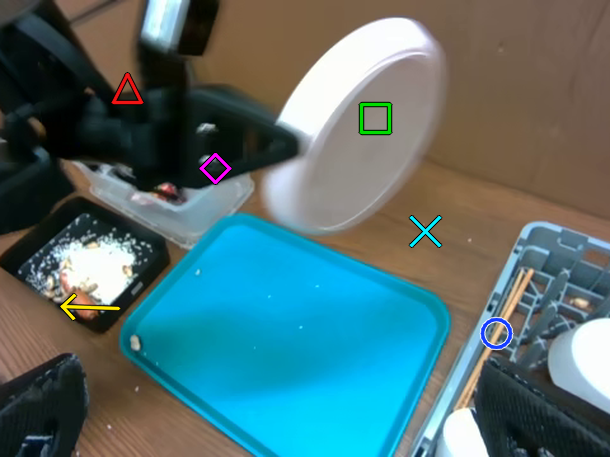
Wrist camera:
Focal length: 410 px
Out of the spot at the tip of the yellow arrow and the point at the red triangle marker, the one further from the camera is the point at the red triangle marker.
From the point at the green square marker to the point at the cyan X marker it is 16.8 inches.
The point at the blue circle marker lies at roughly 20.0 inches from the camera.
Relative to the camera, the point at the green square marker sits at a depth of 11.8 inches.
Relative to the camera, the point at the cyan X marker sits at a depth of 27.3 inches.
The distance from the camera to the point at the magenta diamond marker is 10.6 inches.
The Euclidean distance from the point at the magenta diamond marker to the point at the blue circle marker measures 16.1 inches.
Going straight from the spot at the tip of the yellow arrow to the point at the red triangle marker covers 23.5 inches.
